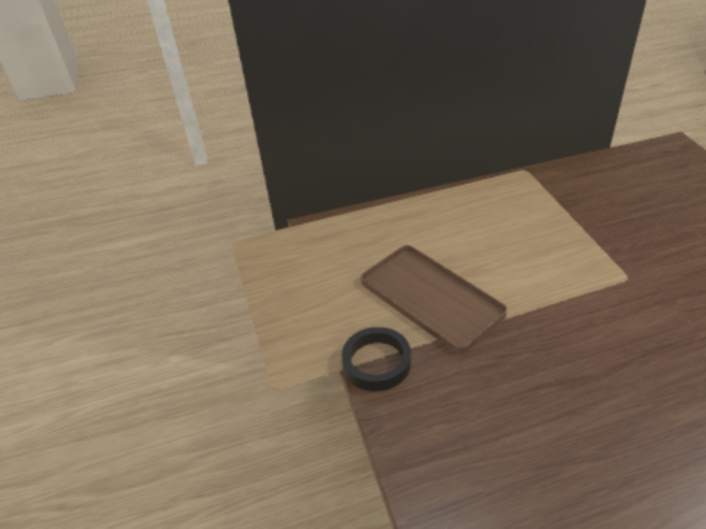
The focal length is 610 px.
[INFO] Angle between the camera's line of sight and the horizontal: 43°
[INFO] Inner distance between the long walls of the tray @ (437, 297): 0.112 m
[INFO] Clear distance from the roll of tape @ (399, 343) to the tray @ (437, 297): 0.044 m
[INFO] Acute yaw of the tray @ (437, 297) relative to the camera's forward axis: 38°
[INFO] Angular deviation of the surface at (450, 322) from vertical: 90°
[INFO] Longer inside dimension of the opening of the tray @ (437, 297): 0.220 m
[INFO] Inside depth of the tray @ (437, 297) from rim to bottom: 0.012 m
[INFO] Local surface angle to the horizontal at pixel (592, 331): 0°
